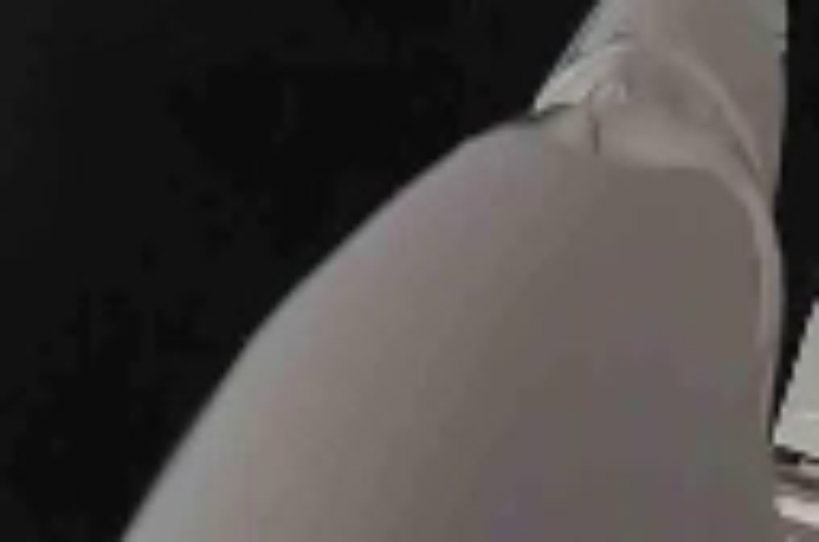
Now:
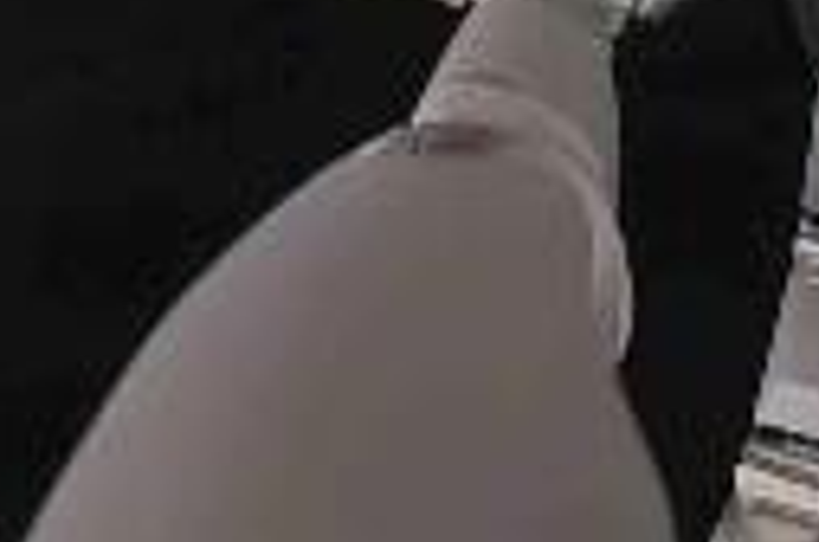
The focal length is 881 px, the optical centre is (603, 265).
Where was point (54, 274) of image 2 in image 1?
out of view
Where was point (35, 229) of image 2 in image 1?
out of view
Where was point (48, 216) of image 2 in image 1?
out of view
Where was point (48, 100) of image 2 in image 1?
out of view
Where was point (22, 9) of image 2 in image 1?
out of view
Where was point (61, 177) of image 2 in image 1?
out of view
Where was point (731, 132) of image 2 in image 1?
out of view
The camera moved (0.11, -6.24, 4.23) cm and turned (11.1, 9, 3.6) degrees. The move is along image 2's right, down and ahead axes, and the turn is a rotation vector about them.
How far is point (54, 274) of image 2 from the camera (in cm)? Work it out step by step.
Match in image 1: out of view, so can't triangulate
Estimated depth ≈ 85.5 cm
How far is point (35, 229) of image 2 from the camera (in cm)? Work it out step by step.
Match in image 1: out of view, so can't triangulate
Estimated depth ≈ 87.8 cm
